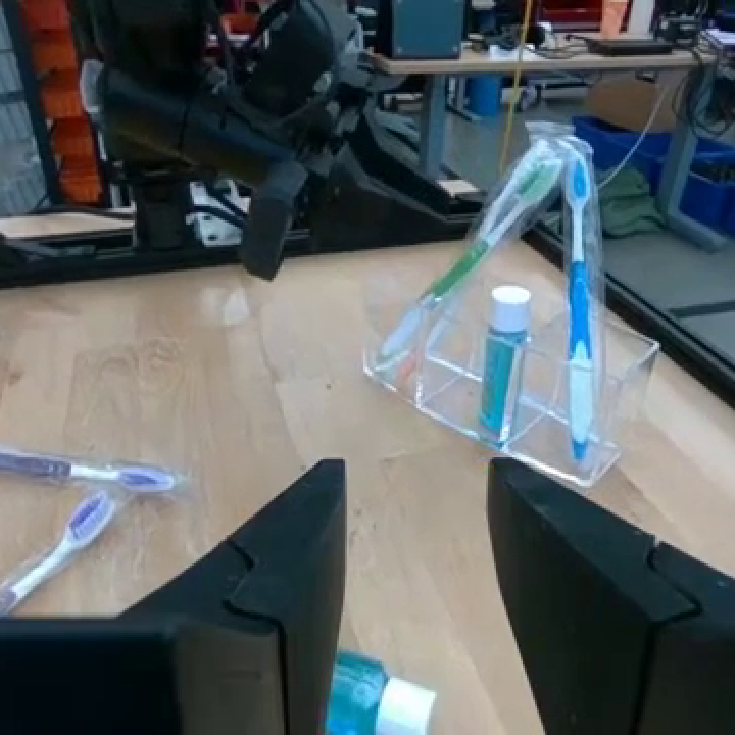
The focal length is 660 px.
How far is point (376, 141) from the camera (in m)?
0.397
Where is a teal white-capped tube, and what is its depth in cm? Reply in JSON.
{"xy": [509, 297], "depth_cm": 38.3}
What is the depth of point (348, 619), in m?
0.312
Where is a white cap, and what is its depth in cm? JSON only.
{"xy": [405, 701], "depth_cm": 26.0}
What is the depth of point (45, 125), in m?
2.380
